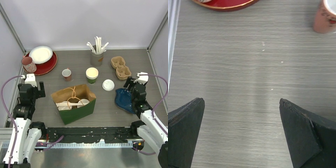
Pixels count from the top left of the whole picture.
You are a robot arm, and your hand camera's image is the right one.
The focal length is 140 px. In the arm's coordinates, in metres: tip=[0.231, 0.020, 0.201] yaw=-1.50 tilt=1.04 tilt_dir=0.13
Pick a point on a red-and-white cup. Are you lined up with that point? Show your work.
Red-and-white cup: at (333, 14)
Where the gripper would land if it went straight down: (250, 104)
Error right in the image ~ 0.164 m
Error up in the image ~ 0.164 m
Image right, in the arm's axes = (cos(yaw), sin(yaw)) = (cos(-1.50), sin(-1.50)) = (0.071, -0.997)
Image up, in the arm's axes = (-sin(yaw), cos(yaw)) = (0.997, 0.071)
Move = error right * image right + error up * image up = 0.164 * (0.071, -0.997) + 0.164 * (0.997, 0.071) = (0.175, -0.152) m
Target = tip + move = (0.231, 0.020) + (0.175, -0.152) = (0.406, -0.132) m
Distance to move = sqrt(0.175**2 + (-0.152)**2) = 0.232 m
Lined up (within 0.02 m)? 0.232 >= 0.02, so no
